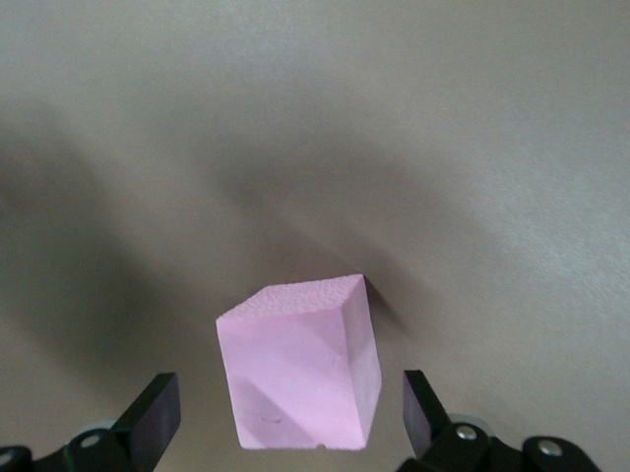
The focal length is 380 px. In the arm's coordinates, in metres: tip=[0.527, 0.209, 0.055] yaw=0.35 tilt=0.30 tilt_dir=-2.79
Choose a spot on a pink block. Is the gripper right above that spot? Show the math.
Pink block: pixel (298, 346)
Where the gripper would land: (292, 376)
Error right in the picture ~ 0.007 m
Error up in the picture ~ 0.018 m
Picture right, in the arm's axes = (cos(yaw), sin(yaw)) = (cos(0.35), sin(0.35)) = (0.939, 0.343)
Picture up, in the arm's axes = (-sin(yaw), cos(yaw)) = (-0.343, 0.939)
Move = error right * picture right + error up * picture up = 0.007 * (0.939, 0.343) + 0.018 * (-0.343, 0.939) = (0.000, 0.019) m
New position = tip + move = (0.527, 0.209) + (0.000, 0.019) = (0.527, 0.228) m
Distance to move = sqrt(0.000**2 + 0.019**2) = 0.019 m
Lined up (within 0.02 m)? 0.019 < 0.02, so yes
